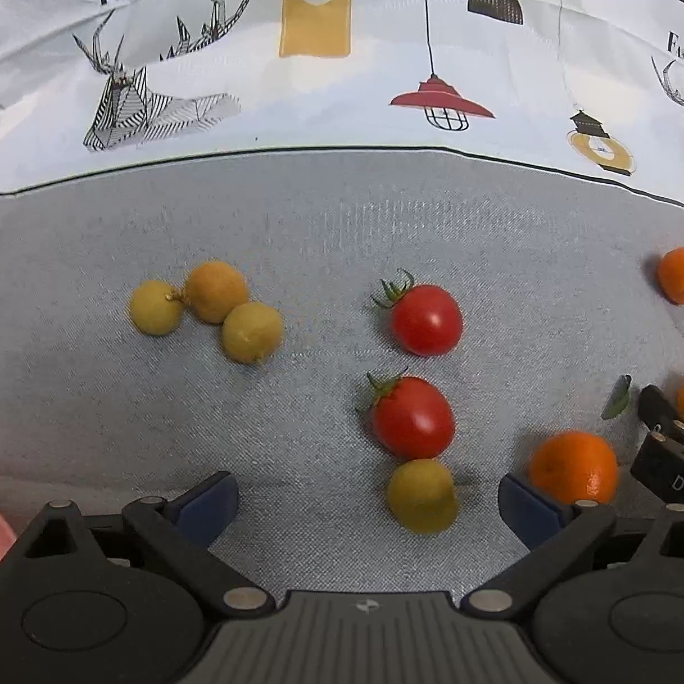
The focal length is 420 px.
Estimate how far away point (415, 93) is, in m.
0.269
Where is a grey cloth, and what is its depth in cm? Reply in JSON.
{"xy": [298, 225], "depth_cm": 21.2}
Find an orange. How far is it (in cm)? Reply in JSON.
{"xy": [572, 466], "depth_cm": 14.8}
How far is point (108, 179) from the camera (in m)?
0.215
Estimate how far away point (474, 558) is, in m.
0.156
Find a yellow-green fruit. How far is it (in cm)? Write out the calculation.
Location: (422, 495)
Edges: (386, 505), (455, 490)
Apparent span = sqrt((455 - 386)^2 + (505 - 490)^2) = 71 px
True span: about 2.6 cm
Depth = focal length * true span / apparent span = 420 * 2.6 / 71 = 15.4 cm
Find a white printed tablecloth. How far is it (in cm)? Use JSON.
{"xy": [326, 100], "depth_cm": 25.4}
